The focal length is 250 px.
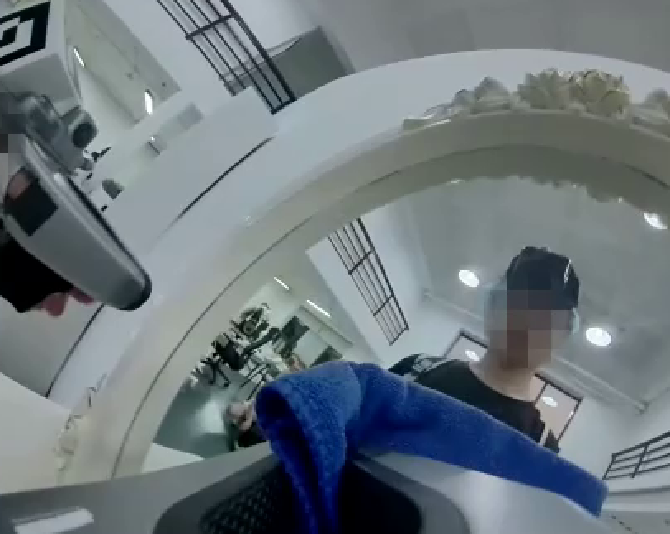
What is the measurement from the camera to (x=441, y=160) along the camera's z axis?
241 millimetres

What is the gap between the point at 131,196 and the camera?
88.1cm

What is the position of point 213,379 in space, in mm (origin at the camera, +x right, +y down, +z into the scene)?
(-1610, 1461, 2861)

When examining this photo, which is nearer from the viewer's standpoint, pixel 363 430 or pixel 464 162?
pixel 363 430

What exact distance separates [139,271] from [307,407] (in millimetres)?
112

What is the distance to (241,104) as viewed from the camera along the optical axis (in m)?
1.065

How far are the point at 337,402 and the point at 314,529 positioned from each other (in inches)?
2.09

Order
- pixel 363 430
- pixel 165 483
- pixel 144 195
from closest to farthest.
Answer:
pixel 165 483
pixel 363 430
pixel 144 195

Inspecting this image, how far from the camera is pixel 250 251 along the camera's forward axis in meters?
0.265

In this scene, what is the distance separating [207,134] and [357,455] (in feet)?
4.232

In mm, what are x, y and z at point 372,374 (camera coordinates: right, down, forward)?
(16, 44, 96)

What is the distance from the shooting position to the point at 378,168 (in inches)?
10.04

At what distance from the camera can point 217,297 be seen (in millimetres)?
255

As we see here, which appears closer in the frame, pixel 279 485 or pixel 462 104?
pixel 279 485

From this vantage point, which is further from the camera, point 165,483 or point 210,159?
point 210,159

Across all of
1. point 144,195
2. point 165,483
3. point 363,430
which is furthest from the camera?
point 144,195

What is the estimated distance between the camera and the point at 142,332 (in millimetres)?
235

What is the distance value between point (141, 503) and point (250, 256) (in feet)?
0.810

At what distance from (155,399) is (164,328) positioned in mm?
83

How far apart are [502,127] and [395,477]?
0.889 feet

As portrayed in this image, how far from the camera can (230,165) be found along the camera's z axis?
1.095 metres

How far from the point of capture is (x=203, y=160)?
1.027m

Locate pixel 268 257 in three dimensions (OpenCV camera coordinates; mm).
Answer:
(-74, -11, 274)
